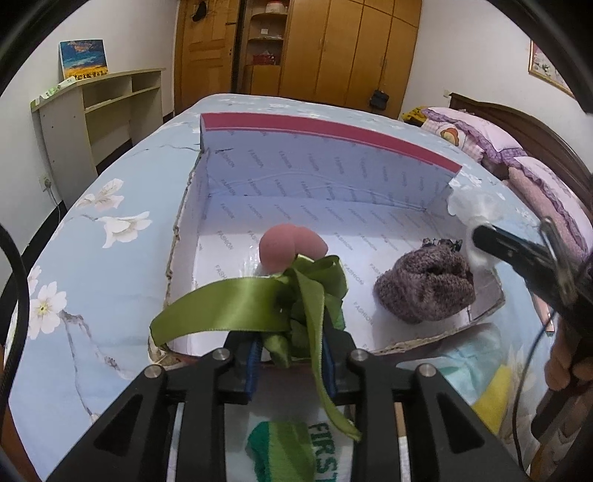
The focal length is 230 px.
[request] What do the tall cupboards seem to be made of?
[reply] They seem to be made of wood.
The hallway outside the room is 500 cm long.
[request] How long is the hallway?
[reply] 500 cm
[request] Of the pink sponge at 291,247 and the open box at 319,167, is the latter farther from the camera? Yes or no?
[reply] yes
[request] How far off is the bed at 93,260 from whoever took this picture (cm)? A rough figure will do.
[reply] approximately 15 cm
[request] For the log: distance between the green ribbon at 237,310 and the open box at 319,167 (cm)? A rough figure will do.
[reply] approximately 16 cm
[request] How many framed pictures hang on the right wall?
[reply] Just one.
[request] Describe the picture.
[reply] A black gripper holds a green ribbon in front of an open box containing a few small items, in a bedroom with wooden cupboards.
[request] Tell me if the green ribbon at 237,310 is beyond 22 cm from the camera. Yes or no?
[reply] no
